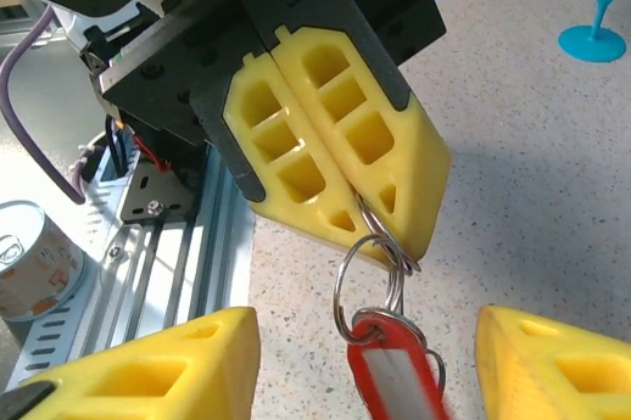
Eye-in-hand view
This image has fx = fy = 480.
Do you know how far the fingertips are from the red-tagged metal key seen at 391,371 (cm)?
Close to 1.8cm.

